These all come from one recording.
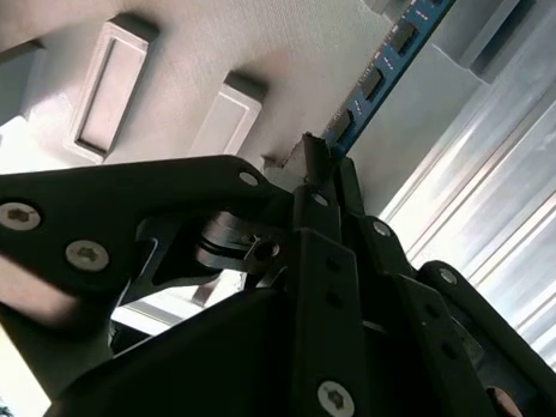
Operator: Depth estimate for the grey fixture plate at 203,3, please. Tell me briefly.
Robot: Around 17.6 centimeters.
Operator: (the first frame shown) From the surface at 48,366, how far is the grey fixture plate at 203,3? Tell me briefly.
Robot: About 14.6 centimeters apart.
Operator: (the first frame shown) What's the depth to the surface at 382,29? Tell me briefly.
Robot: The surface at 382,29 sits about 17.7 centimeters away.
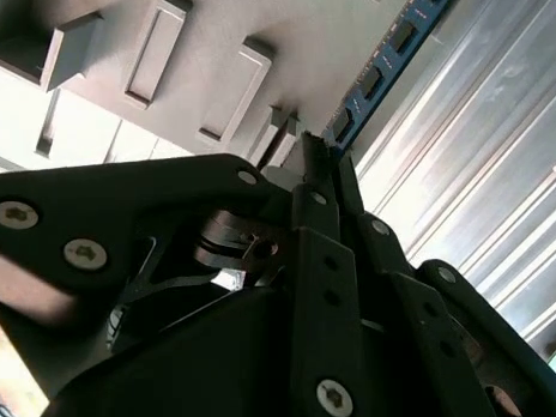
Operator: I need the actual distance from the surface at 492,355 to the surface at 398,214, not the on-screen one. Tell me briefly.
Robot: Somewhere around 20.1 centimeters.
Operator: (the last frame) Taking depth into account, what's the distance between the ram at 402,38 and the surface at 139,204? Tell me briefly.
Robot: Estimated: 10.9 centimeters.
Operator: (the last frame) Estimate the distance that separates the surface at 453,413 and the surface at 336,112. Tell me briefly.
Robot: About 12.1 centimeters apart.
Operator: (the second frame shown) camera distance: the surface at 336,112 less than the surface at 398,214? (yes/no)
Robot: yes
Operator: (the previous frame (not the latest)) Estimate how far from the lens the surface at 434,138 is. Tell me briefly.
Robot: Estimated at 19.9 centimeters.
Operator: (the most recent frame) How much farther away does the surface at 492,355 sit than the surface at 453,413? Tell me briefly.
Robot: The surface at 492,355 sits 3.2 centimeters further back.
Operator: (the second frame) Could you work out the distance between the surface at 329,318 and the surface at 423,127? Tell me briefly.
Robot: 21.2 centimeters or so.
